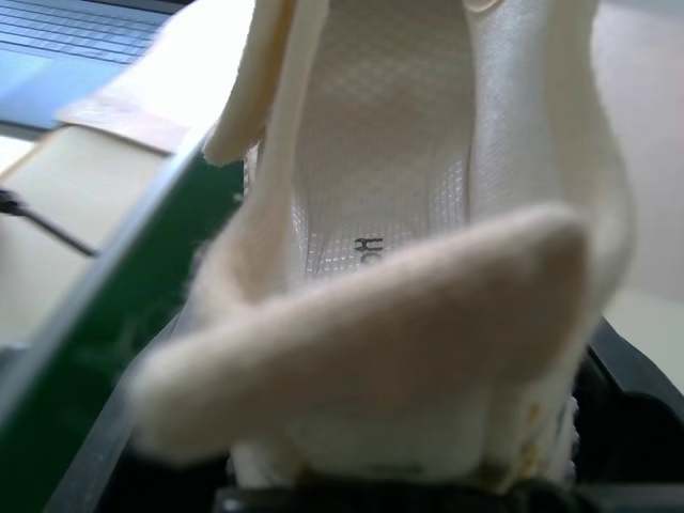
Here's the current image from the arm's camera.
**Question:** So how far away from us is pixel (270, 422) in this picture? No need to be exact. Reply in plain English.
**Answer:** Judging by eye, pixel (270, 422) is 2 in from the camera.

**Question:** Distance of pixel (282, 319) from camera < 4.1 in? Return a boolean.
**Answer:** true

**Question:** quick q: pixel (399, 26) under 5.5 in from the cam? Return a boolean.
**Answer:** true

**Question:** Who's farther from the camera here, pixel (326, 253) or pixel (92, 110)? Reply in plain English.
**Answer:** Of the pair pixel (326, 253) and pixel (92, 110), the one farther out is pixel (92, 110).

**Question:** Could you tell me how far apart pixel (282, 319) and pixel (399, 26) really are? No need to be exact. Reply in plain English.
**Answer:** Going straight from pixel (282, 319) to pixel (399, 26) covers 3 in.

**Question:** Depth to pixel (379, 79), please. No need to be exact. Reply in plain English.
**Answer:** Pixel (379, 79) sits 4 in from the camera.

